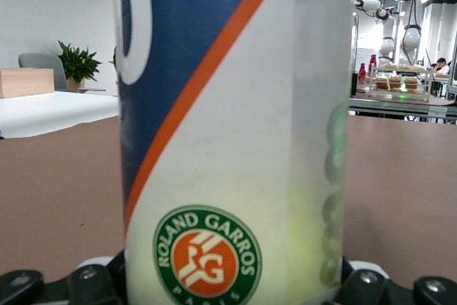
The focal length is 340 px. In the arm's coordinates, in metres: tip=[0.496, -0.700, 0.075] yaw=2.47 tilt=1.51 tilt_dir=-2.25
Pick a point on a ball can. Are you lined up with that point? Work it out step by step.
Ball can: pixel (230, 108)
Spot straight below the gripper: below the picture
Error right in the picture ≈ -0.001 m
Error up in the picture ≈ -0.071 m (measured in the arm's xy plane; from this camera angle, the point appears above the landing spot)
Picture right, in the arm's axes = (cos(yaw), sin(yaw)) = (cos(2.47), sin(2.47)) = (-0.783, 0.622)
Picture up, in the arm's axes = (-sin(yaw), cos(yaw)) = (-0.622, -0.783)
Move = error right · picture right + error up · picture up = -0.001 · (-0.783, 0.622) + (-0.071) · (-0.622, -0.783) = (0.045, 0.055) m
New position = tip + move = (0.496, -0.700) + (0.045, 0.055) = (0.541, -0.645) m
Length of the move = √(0.045² + 0.055²) = 0.071 m
Lined up (within 0.02 m)? 0.071 ≥ 0.02, so no
